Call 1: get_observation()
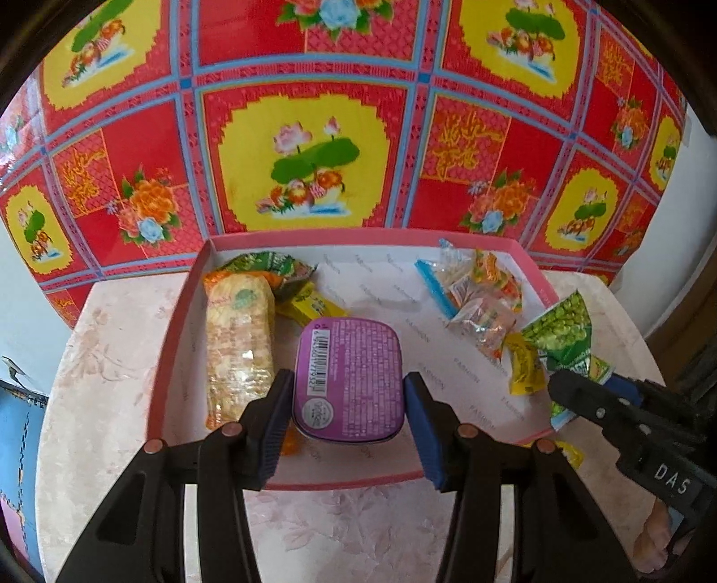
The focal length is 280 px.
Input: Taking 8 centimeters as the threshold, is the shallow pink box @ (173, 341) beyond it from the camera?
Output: yes
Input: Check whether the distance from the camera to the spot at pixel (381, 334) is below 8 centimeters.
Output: no
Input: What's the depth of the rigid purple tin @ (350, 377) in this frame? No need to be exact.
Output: Maybe 11 centimeters.
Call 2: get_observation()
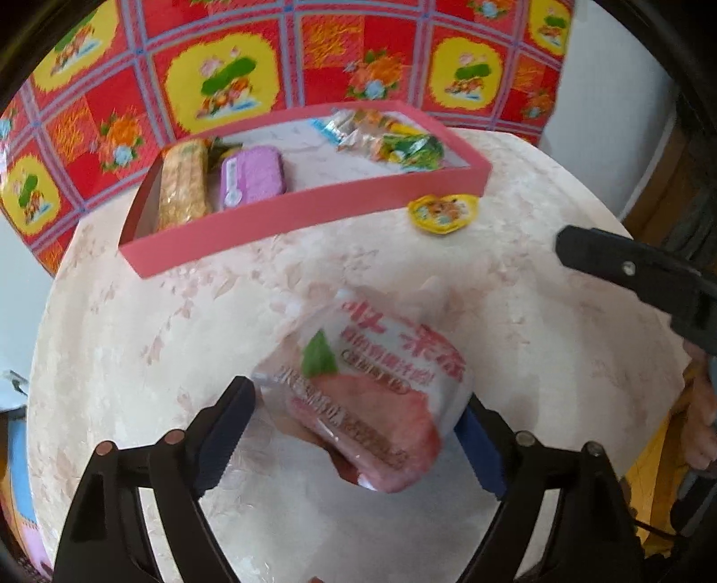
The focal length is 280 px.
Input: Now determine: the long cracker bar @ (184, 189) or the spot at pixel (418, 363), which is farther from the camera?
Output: The long cracker bar @ (184, 189), I'd say.
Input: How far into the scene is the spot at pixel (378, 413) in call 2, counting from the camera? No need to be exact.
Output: The depth is 9 centimeters.
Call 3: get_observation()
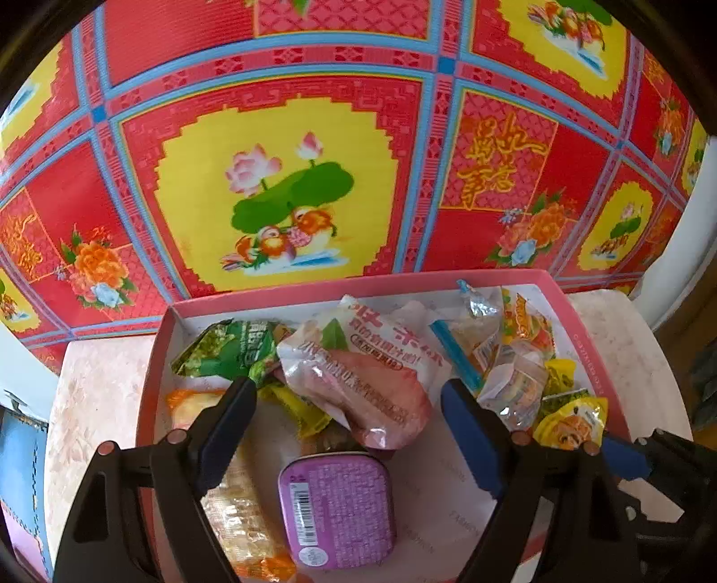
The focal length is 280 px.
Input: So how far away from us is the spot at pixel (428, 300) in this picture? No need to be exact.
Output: Approximately 18 centimeters.
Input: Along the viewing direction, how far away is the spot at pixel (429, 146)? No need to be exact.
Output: Its depth is about 10 centimeters.
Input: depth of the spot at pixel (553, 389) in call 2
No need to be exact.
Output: 12 centimeters.
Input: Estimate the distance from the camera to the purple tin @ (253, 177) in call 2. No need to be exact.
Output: Approximately 17 centimeters.
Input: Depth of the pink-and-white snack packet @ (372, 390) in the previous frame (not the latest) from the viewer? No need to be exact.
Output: Its depth is about 9 centimeters.
